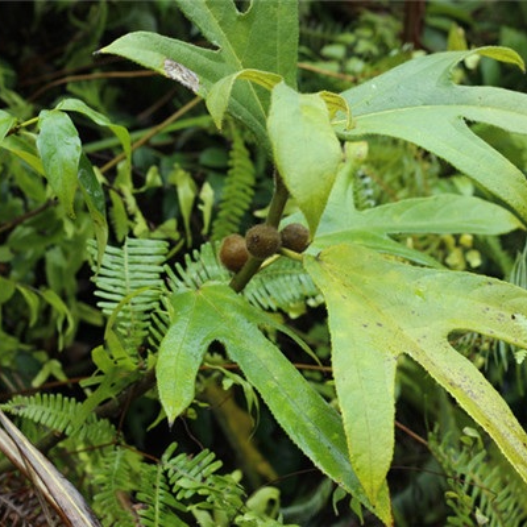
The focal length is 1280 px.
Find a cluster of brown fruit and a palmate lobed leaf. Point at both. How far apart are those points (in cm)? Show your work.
Cluster of brown fruit: pixel (262, 244), depth ~ 56.0 cm
Palmate lobed leaf: pixel (453, 141), depth ~ 55.9 cm
Offset in the image plane ~ 9.5 cm
Depth offset = 56.0 - 55.9 = 0.1 cm
Straight-line distance = sqrt(offset in the image plane**2 + depth offset**2) = sqrt(9.5**2 + 0.1**2) = 9.5 cm
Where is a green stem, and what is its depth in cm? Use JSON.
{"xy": [269, 220], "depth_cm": 57.0}
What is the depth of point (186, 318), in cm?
55.5
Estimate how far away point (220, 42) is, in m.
0.566
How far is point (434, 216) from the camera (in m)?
0.665
